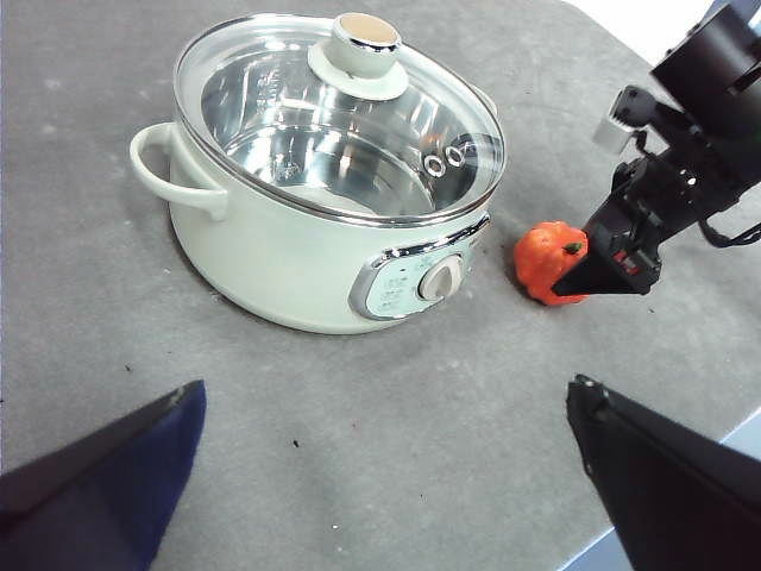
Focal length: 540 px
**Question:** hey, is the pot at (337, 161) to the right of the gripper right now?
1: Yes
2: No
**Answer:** 2

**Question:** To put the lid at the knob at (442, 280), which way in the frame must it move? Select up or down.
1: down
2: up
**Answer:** 1

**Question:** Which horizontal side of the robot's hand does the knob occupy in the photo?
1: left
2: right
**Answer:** 2

